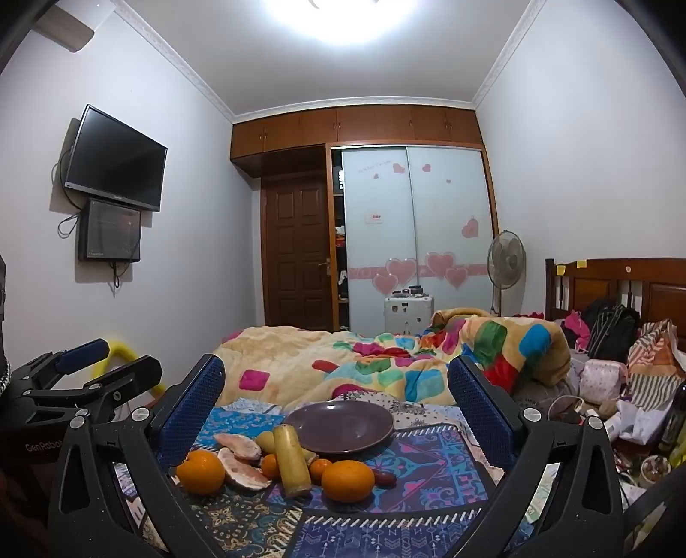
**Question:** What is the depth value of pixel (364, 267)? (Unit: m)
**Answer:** 2.294 meters

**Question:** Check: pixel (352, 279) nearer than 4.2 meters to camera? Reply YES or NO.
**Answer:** YES

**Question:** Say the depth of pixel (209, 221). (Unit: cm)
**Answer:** 207.6 centimeters

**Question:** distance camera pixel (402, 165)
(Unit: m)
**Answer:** 2.207 meters

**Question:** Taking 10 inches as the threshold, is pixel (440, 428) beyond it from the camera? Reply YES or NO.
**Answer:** YES

